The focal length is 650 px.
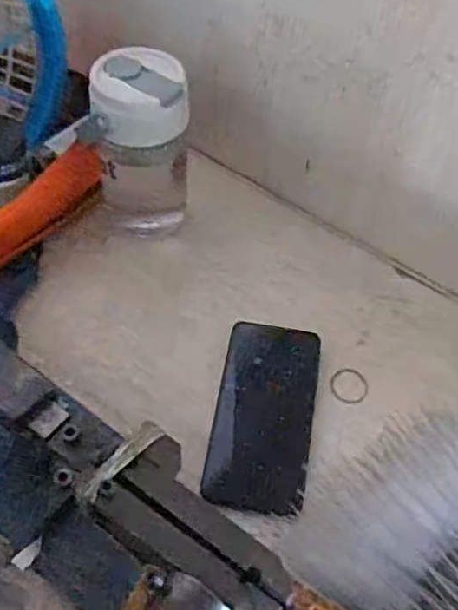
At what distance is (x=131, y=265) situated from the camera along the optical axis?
618 millimetres

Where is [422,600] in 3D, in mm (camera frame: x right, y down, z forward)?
(117, 180, 390)

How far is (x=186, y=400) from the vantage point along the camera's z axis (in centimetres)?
55.2

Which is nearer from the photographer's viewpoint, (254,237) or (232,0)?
(232,0)

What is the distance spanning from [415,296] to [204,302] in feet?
0.637

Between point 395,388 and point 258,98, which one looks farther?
point 258,98

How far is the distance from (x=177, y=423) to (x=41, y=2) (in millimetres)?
387

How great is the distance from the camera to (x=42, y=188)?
0.576 meters

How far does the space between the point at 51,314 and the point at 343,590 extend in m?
0.333

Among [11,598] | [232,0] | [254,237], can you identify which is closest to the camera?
[11,598]

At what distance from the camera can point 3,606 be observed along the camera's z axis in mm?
432

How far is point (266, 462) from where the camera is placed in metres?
0.495

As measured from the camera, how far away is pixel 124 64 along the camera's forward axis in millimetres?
540

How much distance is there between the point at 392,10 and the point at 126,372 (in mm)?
351

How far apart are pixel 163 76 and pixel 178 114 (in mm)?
31

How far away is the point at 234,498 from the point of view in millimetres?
476

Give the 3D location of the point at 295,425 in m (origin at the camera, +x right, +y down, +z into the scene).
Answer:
(0.053, 0.096, 0.514)

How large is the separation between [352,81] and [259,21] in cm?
9.7

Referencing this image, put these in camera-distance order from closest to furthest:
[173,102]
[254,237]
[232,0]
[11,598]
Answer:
[11,598] → [173,102] → [232,0] → [254,237]

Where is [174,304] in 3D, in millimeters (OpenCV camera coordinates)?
(-51, 0, 606)

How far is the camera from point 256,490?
1.575 ft

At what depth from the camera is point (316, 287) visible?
2.053 ft
